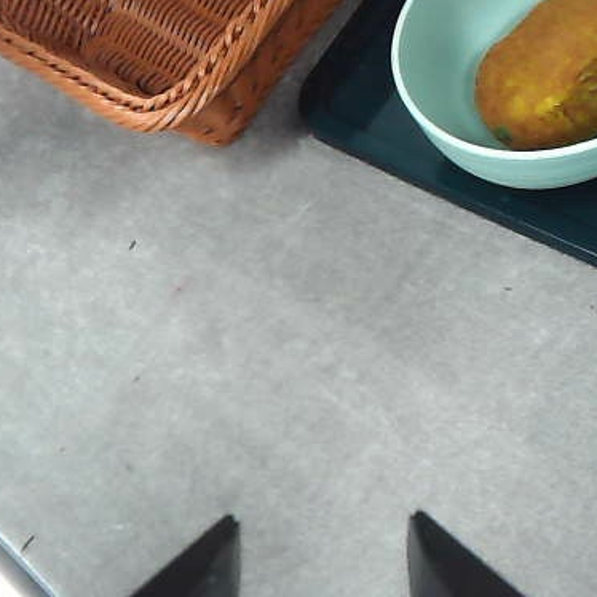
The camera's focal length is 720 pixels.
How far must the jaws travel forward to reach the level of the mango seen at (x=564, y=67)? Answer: To be level with the mango seen at (x=564, y=67), the gripper must still advance 19.6 centimetres.
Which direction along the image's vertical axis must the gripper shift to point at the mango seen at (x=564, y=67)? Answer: In the wrist camera frame, the gripper points at the mango seen at (x=564, y=67) by going up.
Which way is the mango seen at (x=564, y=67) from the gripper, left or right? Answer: Relative to the end effector, the mango seen at (x=564, y=67) falls on the right.
